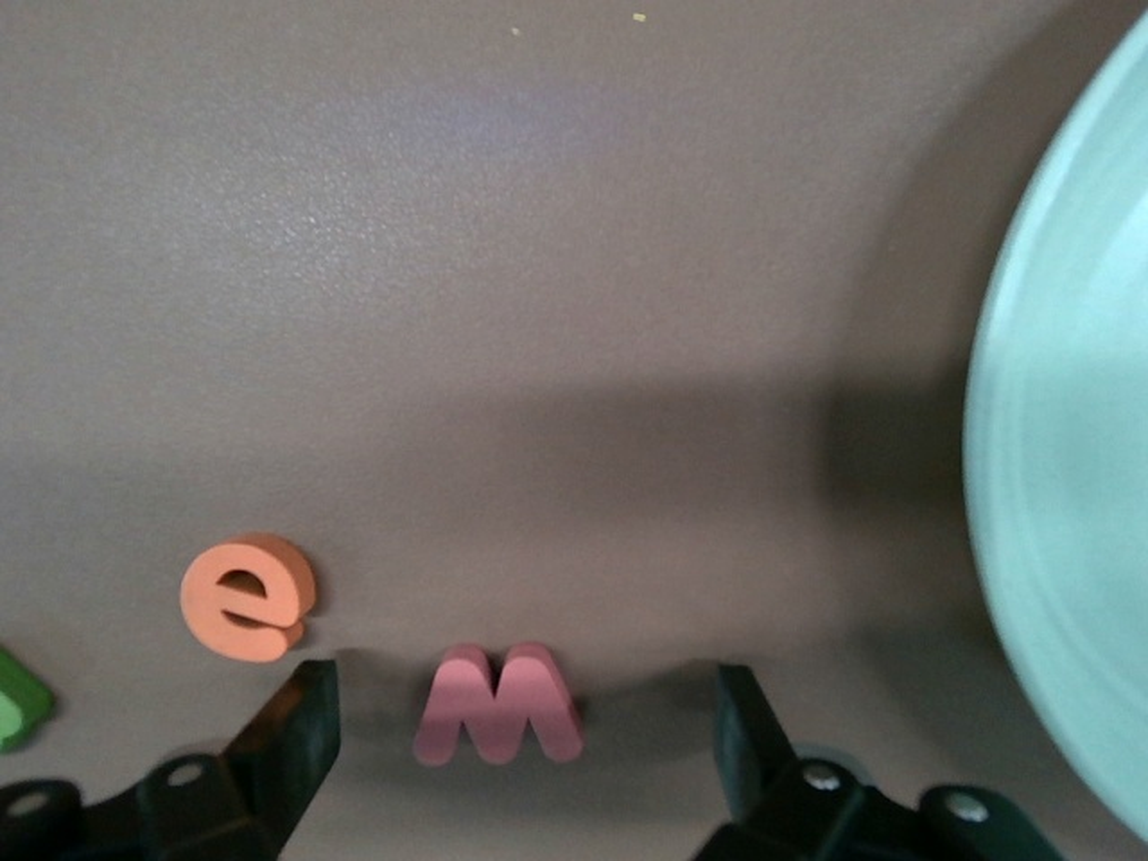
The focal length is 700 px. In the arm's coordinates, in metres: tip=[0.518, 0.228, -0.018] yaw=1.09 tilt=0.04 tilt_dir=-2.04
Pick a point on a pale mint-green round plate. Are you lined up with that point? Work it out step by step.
Pale mint-green round plate: pixel (1059, 381)
Going straight down, the gripper lands at: (532, 685)
Offset right in the picture ≈ 0.103 m
Offset up in the picture ≈ 0.072 m
Picture right, in the arm's axes = (cos(yaw), sin(yaw)) = (cos(1.09), sin(1.09)) = (0.462, 0.887)
Picture up, in the arm's axes = (-sin(yaw), cos(yaw)) = (-0.887, 0.462)
Move = offset right * picture right + offset up * picture up = 0.103 * (0.462, 0.887) + 0.072 * (-0.887, 0.462) = (-0.016, 0.125) m
New position = tip + move = (0.518, 0.228) + (-0.016, 0.125) = (0.502, 0.353) m
Distance to move = sqrt((-0.016)^2 + 0.125^2) = 0.126 m
Lined up (within 0.02 m)? 0.126 >= 0.02, so no
